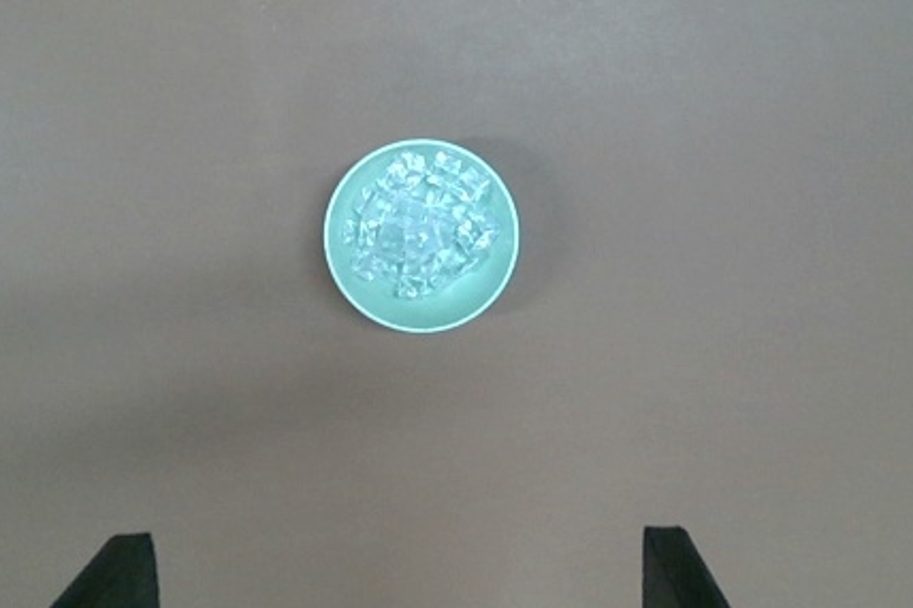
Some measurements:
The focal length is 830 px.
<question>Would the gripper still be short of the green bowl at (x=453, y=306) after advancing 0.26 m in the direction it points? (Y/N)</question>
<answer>Y</answer>
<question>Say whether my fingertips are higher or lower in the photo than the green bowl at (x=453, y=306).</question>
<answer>Lower</answer>
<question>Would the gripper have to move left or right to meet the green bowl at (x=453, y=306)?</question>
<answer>Right</answer>
